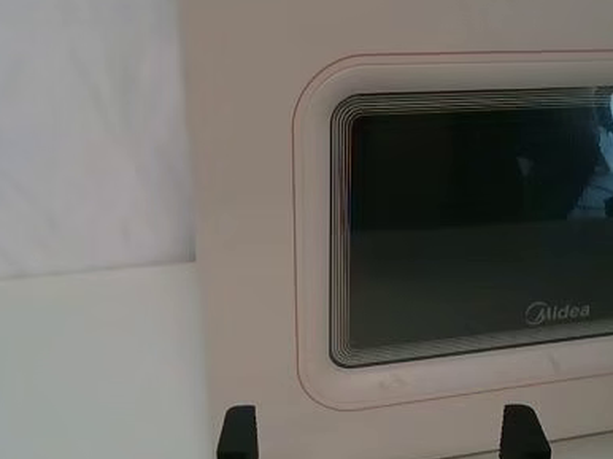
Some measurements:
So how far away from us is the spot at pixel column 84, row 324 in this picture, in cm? Somewhere near 46.7 cm.
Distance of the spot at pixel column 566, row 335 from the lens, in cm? 30.2 cm from the camera.
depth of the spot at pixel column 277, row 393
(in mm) Approximately 281 mm.
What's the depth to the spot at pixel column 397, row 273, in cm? I'd say 27.1 cm.
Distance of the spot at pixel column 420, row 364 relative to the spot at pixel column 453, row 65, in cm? Around 13.6 cm, point to point.
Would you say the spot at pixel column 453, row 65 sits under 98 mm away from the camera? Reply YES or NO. NO
